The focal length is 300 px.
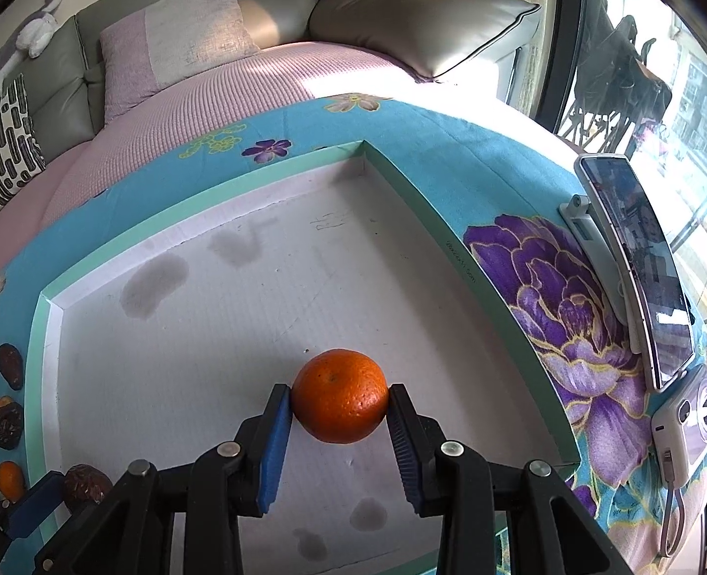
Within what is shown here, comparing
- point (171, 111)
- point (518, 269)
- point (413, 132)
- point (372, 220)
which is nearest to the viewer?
point (518, 269)

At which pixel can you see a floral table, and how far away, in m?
[436,139], 0.251 m

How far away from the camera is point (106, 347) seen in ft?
0.501

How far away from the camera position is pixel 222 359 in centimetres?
14.7

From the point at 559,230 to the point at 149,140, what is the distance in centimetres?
50.1

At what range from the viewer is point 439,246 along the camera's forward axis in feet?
0.530

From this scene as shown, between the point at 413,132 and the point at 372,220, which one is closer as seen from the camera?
the point at 372,220

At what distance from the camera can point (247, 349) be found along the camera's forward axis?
0.149 metres

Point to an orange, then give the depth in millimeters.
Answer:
[340,395], 102 millimeters

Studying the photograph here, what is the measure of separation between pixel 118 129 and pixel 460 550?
71.2cm

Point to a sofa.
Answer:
(387, 20)

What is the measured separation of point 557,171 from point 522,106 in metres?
0.606

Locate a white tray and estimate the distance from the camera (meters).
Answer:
(189, 207), 0.181 meters

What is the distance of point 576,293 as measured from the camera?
154mm

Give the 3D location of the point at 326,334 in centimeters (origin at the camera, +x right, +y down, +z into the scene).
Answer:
(-1.4, 2.4, 15.2)

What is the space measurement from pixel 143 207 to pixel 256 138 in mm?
133

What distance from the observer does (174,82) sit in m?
0.481

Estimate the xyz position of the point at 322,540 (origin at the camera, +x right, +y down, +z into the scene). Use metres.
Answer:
(-0.012, 0.111, 0.099)

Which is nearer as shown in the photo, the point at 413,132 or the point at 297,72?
the point at 413,132

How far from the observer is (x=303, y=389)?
0.354ft

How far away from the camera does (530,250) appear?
17.2cm
